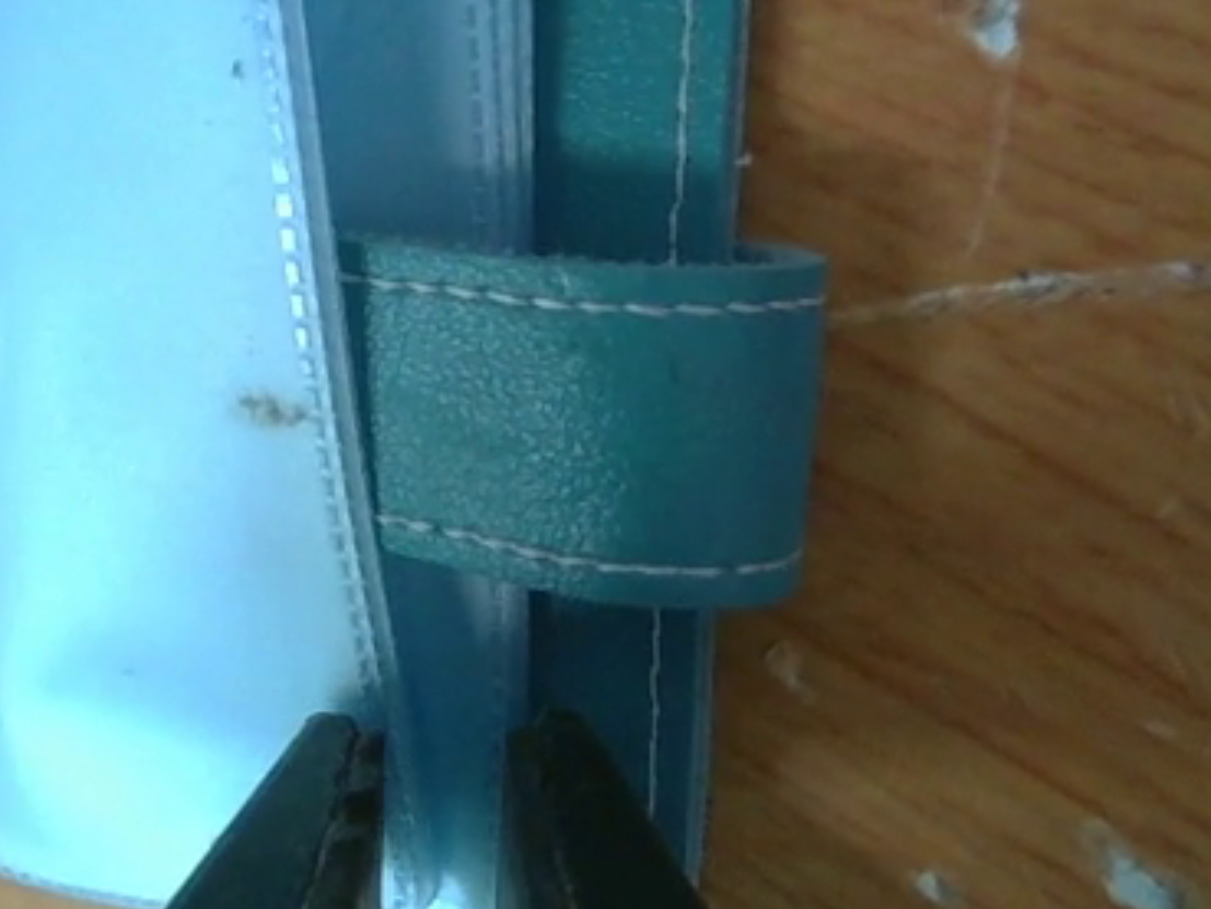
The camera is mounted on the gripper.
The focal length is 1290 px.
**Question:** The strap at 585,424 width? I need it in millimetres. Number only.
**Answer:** 28

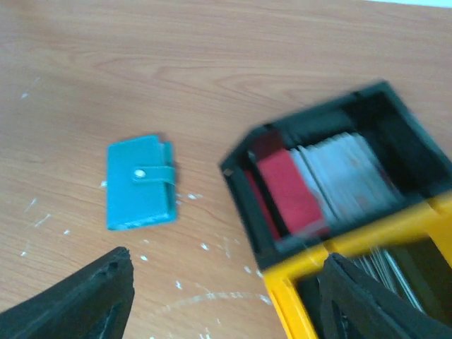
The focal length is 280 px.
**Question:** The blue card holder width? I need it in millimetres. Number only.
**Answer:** 78

